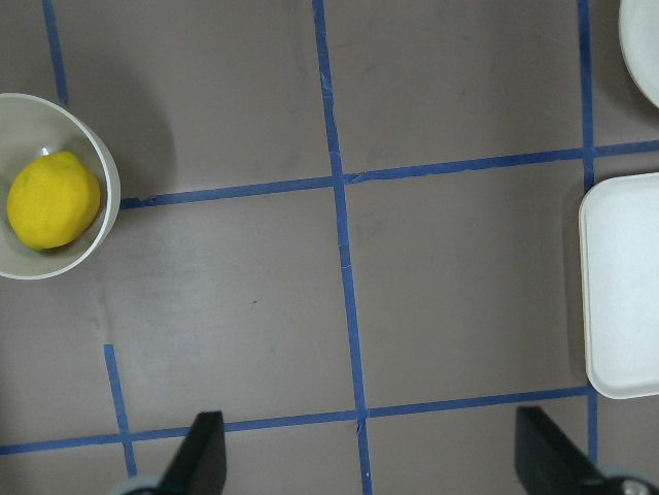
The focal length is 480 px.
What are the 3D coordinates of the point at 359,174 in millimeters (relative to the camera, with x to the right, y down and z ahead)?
(27, -69, 455)

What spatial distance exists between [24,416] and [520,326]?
518 mm

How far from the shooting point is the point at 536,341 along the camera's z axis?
1.580 feet

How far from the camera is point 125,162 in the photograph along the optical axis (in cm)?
45.4

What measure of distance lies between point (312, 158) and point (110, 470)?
390 millimetres

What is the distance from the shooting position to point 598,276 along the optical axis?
46.8 cm

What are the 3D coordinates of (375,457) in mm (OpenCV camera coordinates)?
(46, 220, 502)

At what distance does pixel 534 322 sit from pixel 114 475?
0.465 metres

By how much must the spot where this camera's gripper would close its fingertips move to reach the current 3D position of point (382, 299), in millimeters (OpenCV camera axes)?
(39, -6, 314)

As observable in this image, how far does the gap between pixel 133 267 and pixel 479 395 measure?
0.371m

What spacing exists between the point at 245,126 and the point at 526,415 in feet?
1.232

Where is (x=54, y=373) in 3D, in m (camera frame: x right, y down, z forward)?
(-0.284, 0.129, 0.488)

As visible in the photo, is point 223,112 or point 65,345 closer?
point 223,112

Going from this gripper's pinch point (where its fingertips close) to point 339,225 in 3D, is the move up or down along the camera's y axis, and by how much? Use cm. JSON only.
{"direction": "up", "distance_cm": 7.9}

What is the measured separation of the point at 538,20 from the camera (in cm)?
43.2

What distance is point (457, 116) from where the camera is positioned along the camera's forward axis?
446mm

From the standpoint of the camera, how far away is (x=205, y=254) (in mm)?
467

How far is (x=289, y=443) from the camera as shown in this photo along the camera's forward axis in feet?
1.639

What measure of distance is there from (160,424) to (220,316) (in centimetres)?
13.5

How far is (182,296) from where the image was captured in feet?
1.556

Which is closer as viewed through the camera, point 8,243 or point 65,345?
point 8,243

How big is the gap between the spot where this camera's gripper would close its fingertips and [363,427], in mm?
361

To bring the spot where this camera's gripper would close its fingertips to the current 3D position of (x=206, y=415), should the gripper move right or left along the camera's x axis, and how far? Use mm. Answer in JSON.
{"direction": "left", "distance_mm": 49}

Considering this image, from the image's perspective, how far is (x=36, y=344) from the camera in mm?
483
